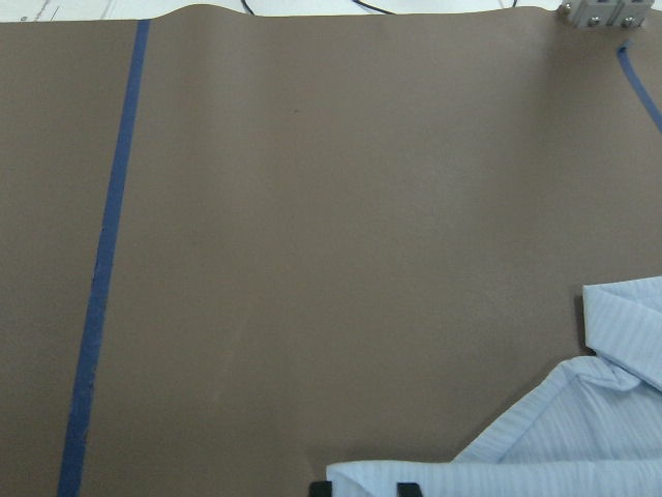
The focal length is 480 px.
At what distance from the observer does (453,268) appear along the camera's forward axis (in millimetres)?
290

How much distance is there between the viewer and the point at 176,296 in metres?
0.270

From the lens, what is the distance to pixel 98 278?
0.274 meters

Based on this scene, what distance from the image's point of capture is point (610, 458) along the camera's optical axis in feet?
0.764

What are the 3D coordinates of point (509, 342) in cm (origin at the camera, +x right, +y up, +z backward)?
(9.9, -5.0, -26.7)

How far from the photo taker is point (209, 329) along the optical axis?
0.857ft

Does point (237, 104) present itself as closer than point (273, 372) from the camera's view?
No

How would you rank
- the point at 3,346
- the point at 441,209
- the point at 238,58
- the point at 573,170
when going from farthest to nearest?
the point at 238,58 > the point at 573,170 > the point at 441,209 > the point at 3,346

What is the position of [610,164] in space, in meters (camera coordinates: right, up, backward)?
(0.199, 0.062, -0.342)

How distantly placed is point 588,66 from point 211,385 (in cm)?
38.3

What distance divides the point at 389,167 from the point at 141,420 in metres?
0.215

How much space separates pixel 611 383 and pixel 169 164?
0.293 m

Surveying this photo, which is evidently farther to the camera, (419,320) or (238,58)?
(238,58)

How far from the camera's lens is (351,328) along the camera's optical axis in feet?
0.873

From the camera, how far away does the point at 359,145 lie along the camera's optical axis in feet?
1.110

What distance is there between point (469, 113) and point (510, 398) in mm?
211

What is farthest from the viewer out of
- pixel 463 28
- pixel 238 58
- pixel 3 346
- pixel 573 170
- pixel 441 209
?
pixel 463 28

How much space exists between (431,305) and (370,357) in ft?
0.158

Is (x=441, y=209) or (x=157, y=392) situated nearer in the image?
(x=157, y=392)

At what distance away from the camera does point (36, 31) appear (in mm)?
388

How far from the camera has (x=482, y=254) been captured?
0.296 metres

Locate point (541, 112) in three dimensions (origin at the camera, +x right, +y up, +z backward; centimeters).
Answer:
(16.0, 10.6, -36.6)

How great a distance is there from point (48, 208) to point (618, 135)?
0.399 m
